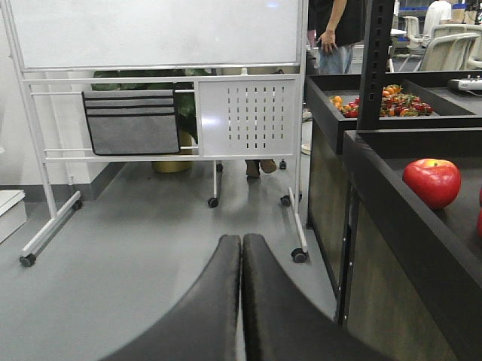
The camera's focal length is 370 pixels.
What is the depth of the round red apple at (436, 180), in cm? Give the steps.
True size ≈ 9.2 cm
Edge pixels: (416, 160), (454, 198)
Size in pixels = sqrt((454 - 416)^2 + (198 - 160)^2) = 54 px
Depth = focal length * true size / size in pixels = 370 * 9.2 / 54 = 63.0 cm
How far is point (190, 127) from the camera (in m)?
2.195
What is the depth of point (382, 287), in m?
0.839
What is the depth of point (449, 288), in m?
0.476
